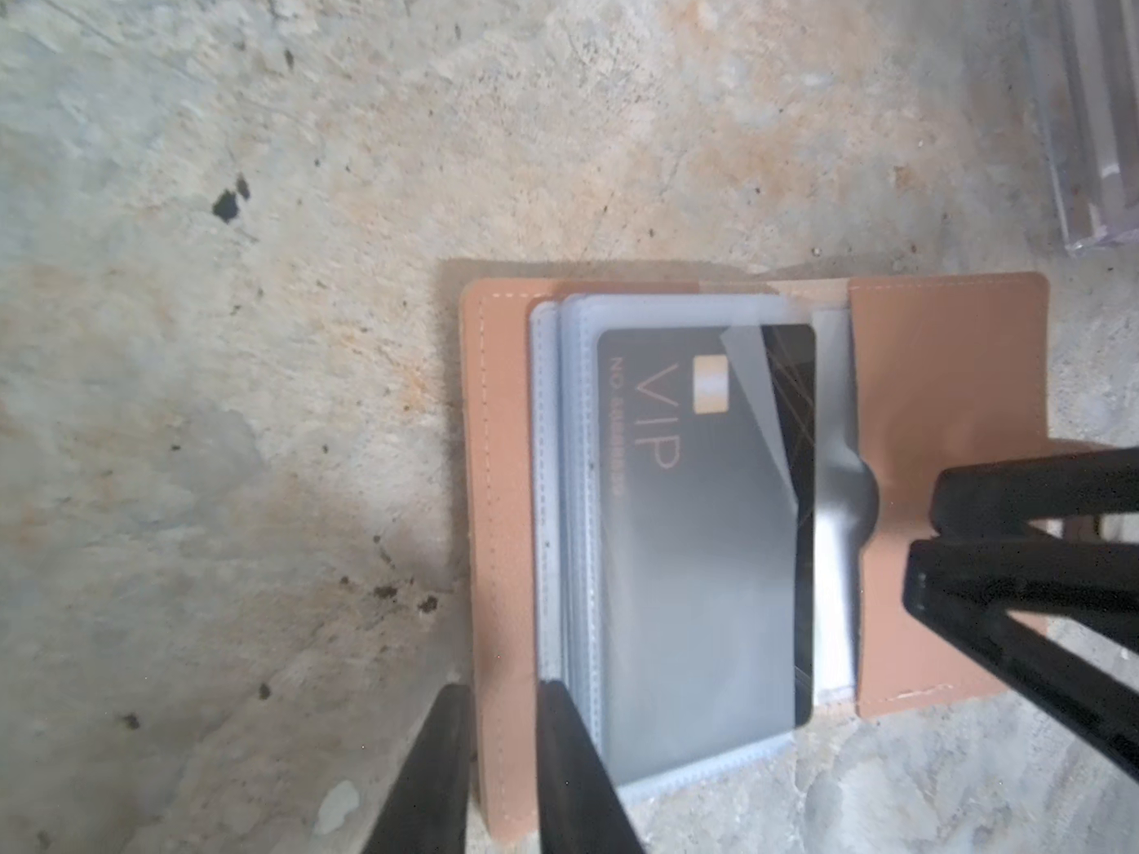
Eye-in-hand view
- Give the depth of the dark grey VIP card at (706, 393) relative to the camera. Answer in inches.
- The depth is 4.4 in.
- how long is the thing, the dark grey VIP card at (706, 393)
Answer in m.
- Roughly 0.085 m.
